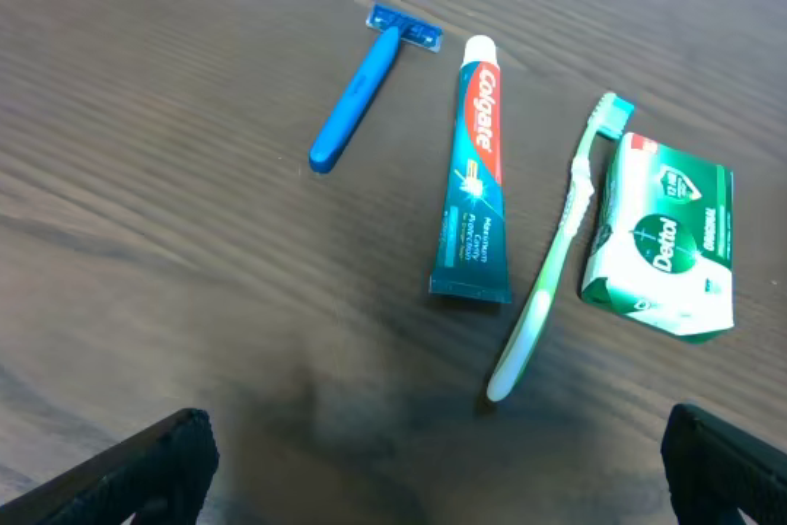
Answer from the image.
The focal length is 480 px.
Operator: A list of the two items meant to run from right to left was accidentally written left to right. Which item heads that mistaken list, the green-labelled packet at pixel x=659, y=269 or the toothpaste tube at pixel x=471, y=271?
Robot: the toothpaste tube
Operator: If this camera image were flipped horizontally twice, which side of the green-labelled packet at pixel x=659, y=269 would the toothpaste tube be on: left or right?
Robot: left
